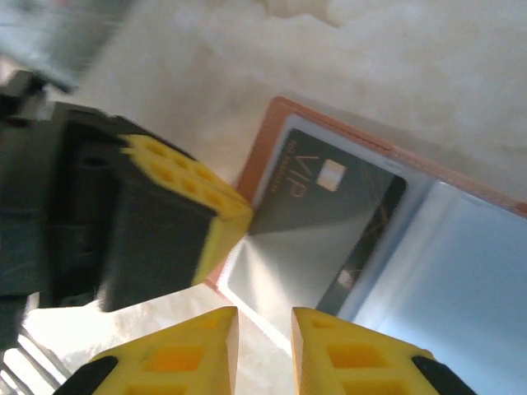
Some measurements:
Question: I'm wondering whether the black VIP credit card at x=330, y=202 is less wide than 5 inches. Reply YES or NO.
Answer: YES.

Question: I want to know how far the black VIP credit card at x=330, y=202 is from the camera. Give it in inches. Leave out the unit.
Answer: 5.3

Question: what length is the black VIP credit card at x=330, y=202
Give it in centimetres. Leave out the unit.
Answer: 8.4

